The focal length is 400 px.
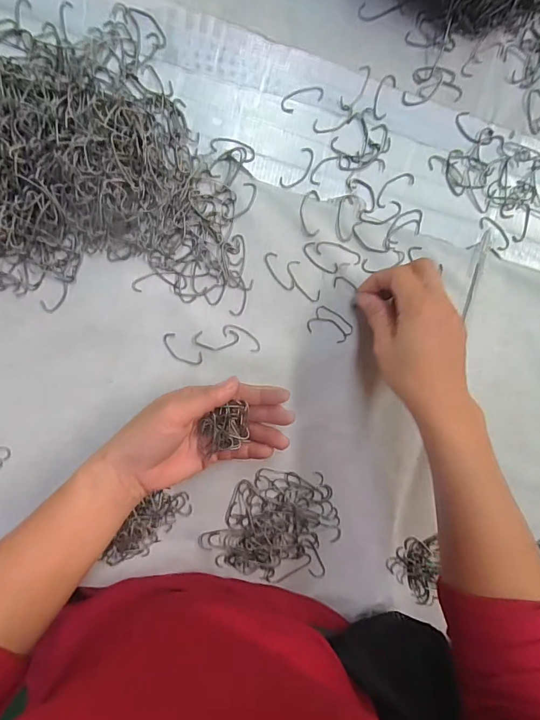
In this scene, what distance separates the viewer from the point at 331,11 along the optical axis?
32.4 cm

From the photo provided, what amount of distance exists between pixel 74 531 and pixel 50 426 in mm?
99

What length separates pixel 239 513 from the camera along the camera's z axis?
1.194 feet

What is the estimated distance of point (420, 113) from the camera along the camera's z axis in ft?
1.109

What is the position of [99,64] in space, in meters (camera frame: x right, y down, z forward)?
(-0.133, -0.231, 0.310)

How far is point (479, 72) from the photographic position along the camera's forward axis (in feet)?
1.109

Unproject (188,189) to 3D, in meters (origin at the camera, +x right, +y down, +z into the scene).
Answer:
(-0.066, -0.139, 0.325)

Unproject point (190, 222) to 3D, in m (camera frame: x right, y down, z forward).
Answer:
(-0.066, -0.114, 0.329)

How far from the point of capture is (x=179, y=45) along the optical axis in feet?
1.036

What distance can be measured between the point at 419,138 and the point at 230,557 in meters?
0.409

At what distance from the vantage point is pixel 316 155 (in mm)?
335

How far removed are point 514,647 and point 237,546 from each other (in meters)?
0.218

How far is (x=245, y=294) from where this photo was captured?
1.124ft

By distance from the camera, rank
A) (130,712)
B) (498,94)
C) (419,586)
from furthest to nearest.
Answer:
1. (419,586)
2. (498,94)
3. (130,712)

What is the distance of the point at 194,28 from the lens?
31.5cm

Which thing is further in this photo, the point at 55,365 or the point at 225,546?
the point at 225,546

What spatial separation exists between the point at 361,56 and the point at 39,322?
348mm

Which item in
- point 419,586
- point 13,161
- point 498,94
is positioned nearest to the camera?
point 13,161

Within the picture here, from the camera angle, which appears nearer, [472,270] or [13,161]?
[13,161]

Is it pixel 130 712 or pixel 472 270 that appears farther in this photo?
pixel 472 270

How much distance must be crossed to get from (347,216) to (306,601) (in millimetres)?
356

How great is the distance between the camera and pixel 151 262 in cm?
32.9

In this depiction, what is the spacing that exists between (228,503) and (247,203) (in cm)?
26.5
